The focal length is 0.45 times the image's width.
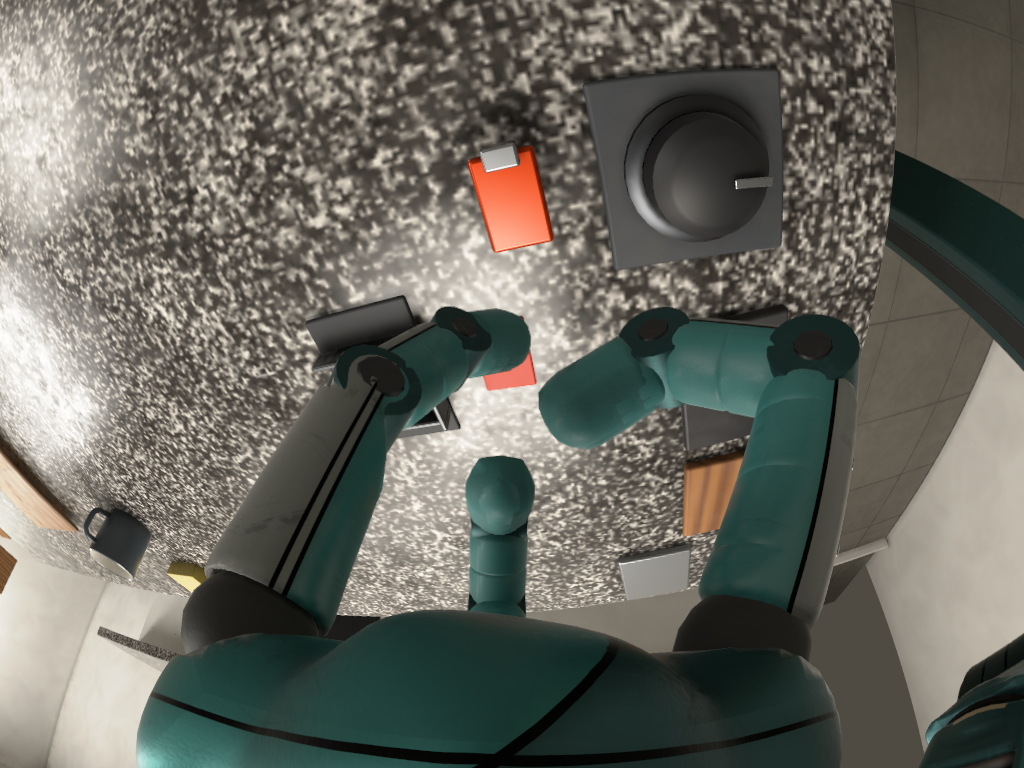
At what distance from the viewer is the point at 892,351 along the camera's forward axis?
1467 mm

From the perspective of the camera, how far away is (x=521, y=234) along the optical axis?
257 mm

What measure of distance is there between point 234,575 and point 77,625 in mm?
6672

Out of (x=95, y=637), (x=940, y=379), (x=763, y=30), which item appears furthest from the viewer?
(x=95, y=637)

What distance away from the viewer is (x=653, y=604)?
2154 mm

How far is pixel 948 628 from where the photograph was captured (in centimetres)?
165.2

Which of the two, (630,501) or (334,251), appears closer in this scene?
(334,251)

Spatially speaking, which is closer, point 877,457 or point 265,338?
point 265,338

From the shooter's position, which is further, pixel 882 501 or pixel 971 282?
pixel 882 501

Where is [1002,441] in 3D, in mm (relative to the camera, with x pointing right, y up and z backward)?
(2540, -298, -1356)

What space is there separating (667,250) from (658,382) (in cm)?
23.0

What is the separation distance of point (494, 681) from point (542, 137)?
11.14 inches

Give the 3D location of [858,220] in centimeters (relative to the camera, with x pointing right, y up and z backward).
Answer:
(26.8, 12.6, -26.6)

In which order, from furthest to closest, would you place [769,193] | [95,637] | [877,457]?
[95,637] > [877,457] > [769,193]

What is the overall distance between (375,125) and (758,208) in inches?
9.59

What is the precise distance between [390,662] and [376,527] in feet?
1.803

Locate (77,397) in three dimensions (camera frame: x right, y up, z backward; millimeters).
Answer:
(-568, -18, -403)

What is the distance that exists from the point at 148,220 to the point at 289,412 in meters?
0.224

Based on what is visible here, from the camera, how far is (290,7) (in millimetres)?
187

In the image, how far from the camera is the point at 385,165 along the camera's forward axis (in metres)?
0.261

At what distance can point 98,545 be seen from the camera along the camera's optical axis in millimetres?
508

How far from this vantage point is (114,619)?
3350mm

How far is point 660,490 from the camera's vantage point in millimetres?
471
